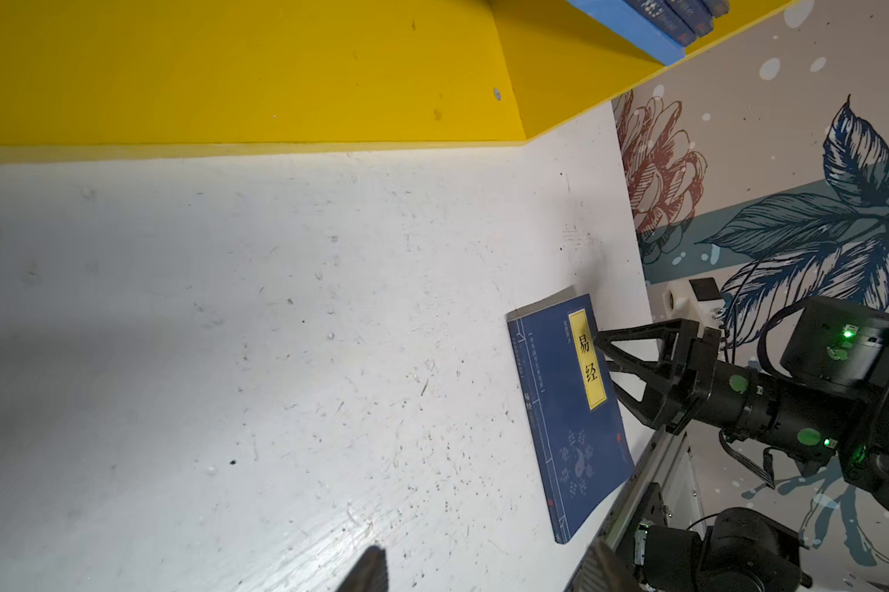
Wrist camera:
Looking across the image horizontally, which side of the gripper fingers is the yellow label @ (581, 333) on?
right

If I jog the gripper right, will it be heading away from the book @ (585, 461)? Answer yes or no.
no

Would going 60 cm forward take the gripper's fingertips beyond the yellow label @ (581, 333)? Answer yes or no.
yes

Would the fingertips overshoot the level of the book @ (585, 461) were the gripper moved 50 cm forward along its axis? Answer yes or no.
yes

